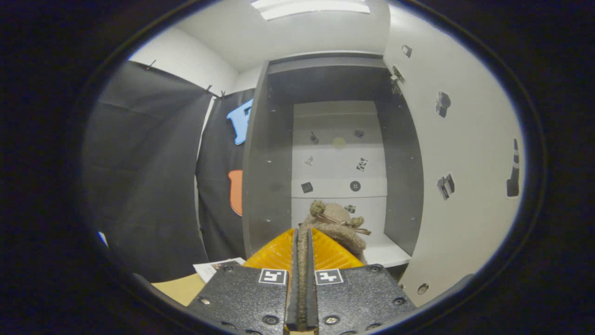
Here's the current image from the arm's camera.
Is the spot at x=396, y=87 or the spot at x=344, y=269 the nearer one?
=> the spot at x=344, y=269
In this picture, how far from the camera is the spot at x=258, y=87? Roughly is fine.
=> 316 millimeters
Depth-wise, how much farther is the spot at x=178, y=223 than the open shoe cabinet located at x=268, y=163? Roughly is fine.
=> 277 millimeters
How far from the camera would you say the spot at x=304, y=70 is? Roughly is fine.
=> 341 millimeters
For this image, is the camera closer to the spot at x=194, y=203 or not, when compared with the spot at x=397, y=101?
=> no
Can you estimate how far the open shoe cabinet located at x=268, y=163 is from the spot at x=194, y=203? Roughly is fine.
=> 793 millimeters
